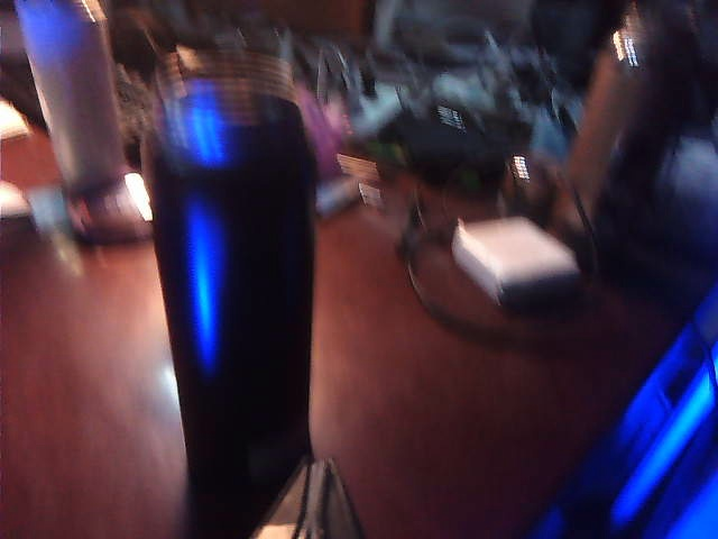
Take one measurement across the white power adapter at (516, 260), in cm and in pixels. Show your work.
Real size: about 9.4 cm
Edge pixels: (459, 265), (573, 256)
Apparent size = sqrt((573 - 459)^2 + (265 - 256)^2) = 114 px
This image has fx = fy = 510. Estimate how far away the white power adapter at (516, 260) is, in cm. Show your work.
Distance = focal length * real size / apparent size = 510 * 9.4 / 114 = 42.1 cm
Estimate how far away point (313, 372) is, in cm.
33.1
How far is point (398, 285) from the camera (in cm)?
42.5
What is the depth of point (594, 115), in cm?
42.8
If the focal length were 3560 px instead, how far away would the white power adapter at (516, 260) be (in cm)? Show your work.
Distance = focal length * real size / apparent size = 3560 * 9.4 / 114 = 293.5 cm
